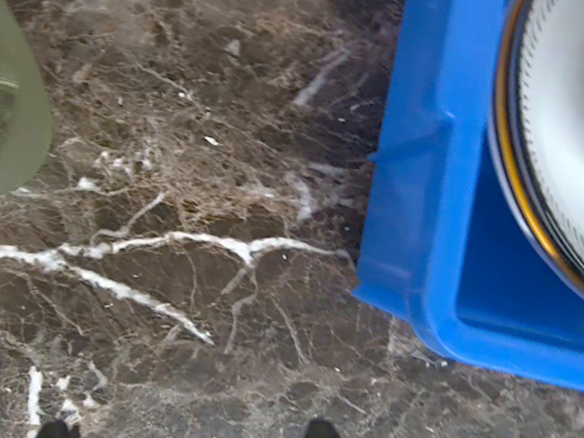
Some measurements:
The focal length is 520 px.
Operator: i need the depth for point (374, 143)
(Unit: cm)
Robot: The depth is 30 cm.
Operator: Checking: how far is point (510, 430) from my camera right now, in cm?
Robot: It's roughly 32 cm from the lens.
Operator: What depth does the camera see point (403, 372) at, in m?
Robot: That's 0.30 m.
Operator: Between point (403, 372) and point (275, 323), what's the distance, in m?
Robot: Somewhere around 0.07 m.
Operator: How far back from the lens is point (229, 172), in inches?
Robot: The depth is 11 in.
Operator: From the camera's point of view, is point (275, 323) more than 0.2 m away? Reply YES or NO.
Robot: YES
